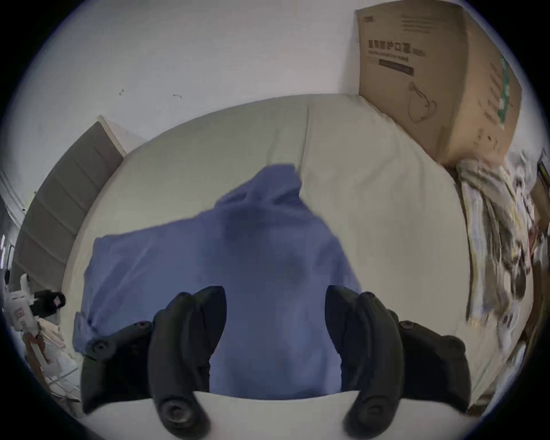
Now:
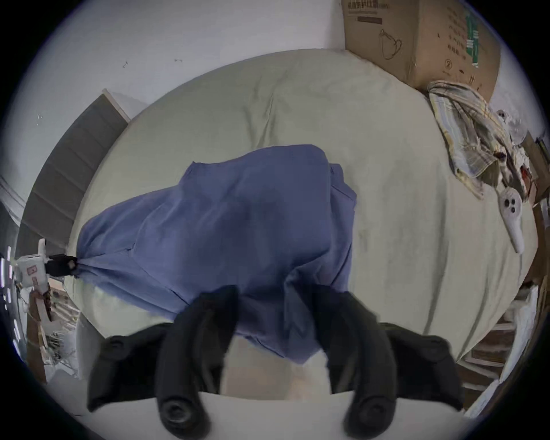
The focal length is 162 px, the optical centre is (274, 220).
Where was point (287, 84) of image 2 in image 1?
[308, 182]
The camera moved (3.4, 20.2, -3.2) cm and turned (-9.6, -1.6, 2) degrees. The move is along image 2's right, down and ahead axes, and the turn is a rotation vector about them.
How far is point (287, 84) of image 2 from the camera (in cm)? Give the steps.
Match in image 1: (308, 182)
Lens distortion: too large to triangulate
Depth ≈ 29.1 cm
